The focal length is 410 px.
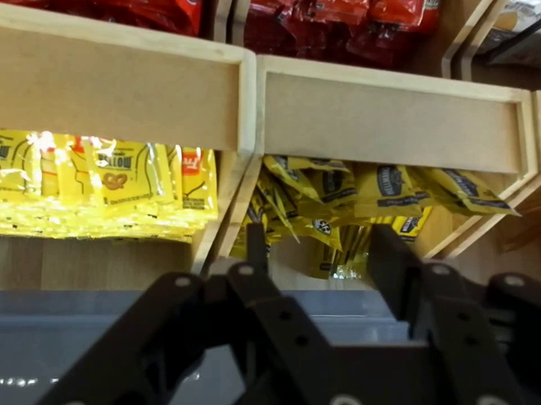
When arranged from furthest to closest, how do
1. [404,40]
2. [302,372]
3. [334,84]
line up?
[404,40]
[334,84]
[302,372]

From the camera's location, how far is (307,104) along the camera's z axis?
0.201 m

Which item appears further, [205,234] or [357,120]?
[205,234]

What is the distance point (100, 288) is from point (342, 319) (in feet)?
0.647

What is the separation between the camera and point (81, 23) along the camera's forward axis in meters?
0.166

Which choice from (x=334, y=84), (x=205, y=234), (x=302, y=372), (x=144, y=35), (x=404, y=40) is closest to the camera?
(x=302, y=372)

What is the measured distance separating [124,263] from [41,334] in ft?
0.326

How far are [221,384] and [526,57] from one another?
0.393m

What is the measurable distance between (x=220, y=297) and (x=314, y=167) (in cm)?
9.3

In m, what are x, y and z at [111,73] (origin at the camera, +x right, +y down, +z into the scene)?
(-0.067, -0.054, 0.169)

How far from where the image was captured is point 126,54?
172 mm

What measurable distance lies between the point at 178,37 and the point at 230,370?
0.280 metres

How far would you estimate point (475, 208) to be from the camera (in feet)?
0.656

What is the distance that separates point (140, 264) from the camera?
0.299 metres

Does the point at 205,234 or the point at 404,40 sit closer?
the point at 205,234

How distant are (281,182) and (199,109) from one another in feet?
0.188

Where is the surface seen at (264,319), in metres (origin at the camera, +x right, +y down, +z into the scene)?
(-0.001, 0.027, 0.095)

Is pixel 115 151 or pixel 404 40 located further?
pixel 404 40

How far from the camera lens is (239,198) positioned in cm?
21.9

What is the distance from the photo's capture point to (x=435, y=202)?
0.205m

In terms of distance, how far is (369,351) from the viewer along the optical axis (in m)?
0.095

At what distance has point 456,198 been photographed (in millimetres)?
206

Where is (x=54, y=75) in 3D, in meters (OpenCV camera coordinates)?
(-0.087, -0.052, 0.162)
